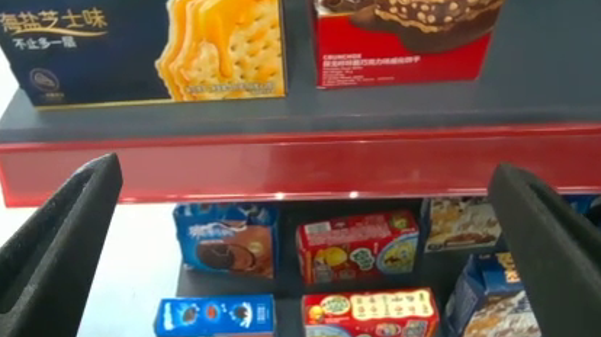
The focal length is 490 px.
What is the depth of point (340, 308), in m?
0.538
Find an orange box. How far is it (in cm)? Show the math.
Position in the image: (359, 321)
Endpoints: (306, 326), (438, 318)
Apparent span = √((438 - 306)² + (326 - 318)²) = 132 px
Actual span ≈ 14.0 cm
Distance from the camera = focal length × actual span / apparent span = 490 × 14.0 / 132 = 52.0 cm
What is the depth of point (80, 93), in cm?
28.5
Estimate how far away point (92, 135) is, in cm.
28.5
